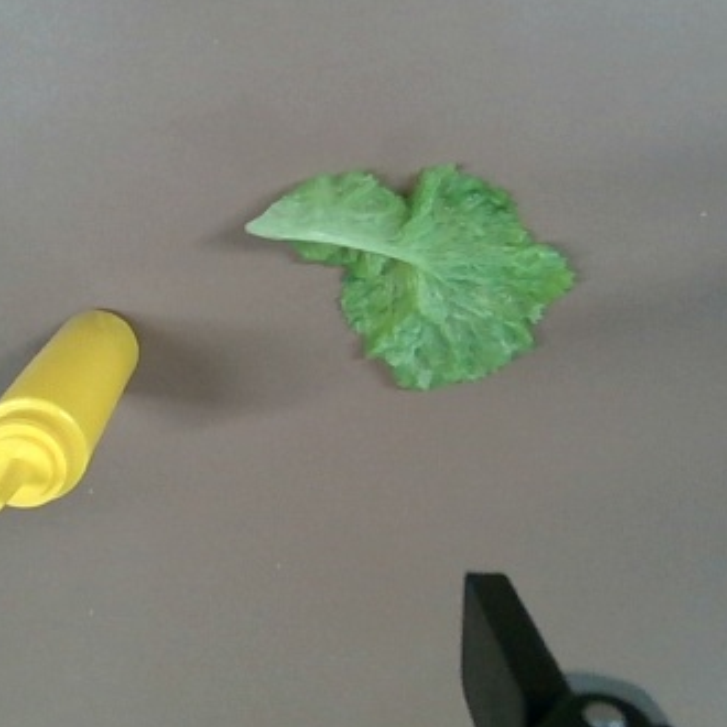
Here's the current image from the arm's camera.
Prompt: To push the leaf toward the yellow squeeze bottle seen at (34, 443), which side of the leaf does my hand go on, right or left, from the camera's view?
Response: right

Prompt: If this photo were printed on thin paper and held up to a light, would the leaf look to the right or left of the yellow squeeze bottle seen at (34, 443) when seen from the front?
Response: right

Prompt: Taking image rows numbered from the bottom, is the row of the yellow squeeze bottle seen at (34, 443) minus the row of the leaf positive or negative?
Response: negative

Prompt: If objects in the photo were listed from top to bottom, which of the yellow squeeze bottle seen at (34, 443) or the leaf would come later?
Response: the yellow squeeze bottle

